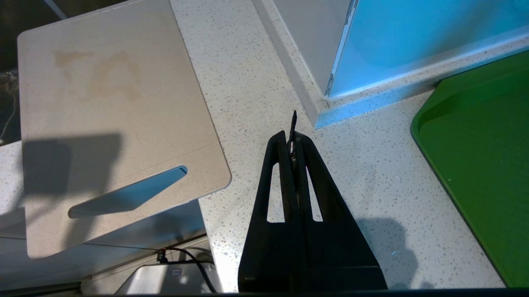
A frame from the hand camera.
[request] Any idea how wide the slot handle near [128, 194] is? Round it. Tell me briefly.
[reply] It measures about 0.03 metres.
[request] How long would a straight line from the green tray near [483, 165] to the slot handle near [128, 194] be? Round it. Tell me briefly.
[reply] It comes to 0.45 metres.
[request] What would a ruler say the slot handle near [128, 194] is, lengthwise? Round it. Tell me briefly.
[reply] 0.14 metres.
